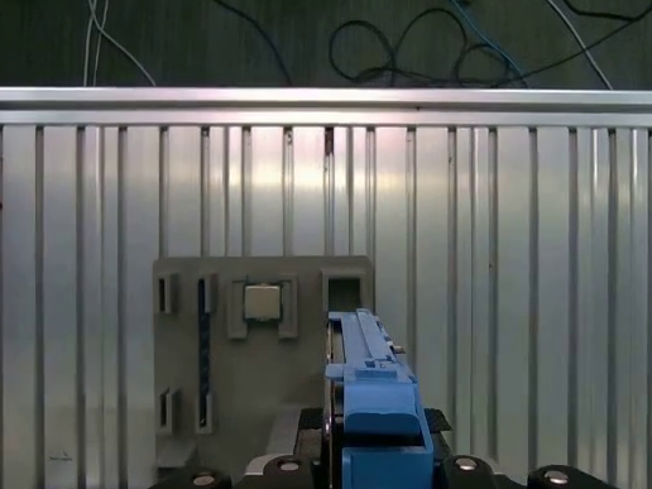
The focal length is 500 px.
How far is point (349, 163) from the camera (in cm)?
49.1
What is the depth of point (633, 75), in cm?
136.2
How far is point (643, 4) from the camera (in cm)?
136.3
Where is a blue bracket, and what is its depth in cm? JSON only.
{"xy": [387, 452], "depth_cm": 11.4}
